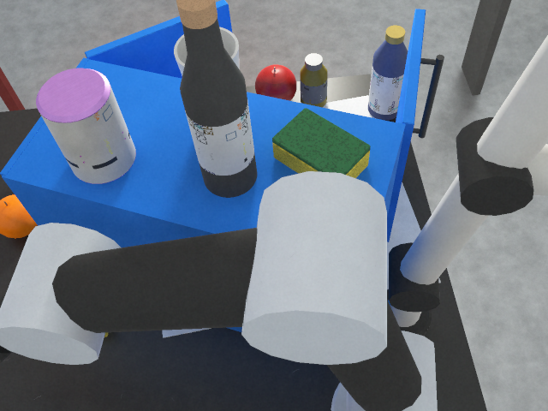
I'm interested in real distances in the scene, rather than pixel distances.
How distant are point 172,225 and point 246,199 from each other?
0.273ft

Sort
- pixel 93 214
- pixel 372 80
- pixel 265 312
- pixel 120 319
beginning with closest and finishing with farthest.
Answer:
pixel 265 312 → pixel 120 319 → pixel 93 214 → pixel 372 80

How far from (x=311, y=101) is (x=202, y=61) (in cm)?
57.7

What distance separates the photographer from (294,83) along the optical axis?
3.399 feet

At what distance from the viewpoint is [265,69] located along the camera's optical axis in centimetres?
103.7

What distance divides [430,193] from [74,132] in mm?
1654

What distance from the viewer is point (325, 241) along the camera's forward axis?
0.387 m

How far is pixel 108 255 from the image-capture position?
51.8cm

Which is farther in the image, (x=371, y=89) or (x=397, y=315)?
(x=371, y=89)

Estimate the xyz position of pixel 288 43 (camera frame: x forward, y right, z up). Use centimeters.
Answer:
(252.2, 6.1, 70.1)

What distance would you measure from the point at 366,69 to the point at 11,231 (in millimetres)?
1796

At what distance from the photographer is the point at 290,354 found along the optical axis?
0.428 meters

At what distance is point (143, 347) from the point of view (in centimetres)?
83.4

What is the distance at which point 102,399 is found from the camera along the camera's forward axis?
79.6 cm

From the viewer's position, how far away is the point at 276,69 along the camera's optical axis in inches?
40.50

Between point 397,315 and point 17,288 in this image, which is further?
point 397,315

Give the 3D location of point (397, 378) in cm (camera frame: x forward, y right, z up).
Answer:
(53.6, 11.4, -15.9)
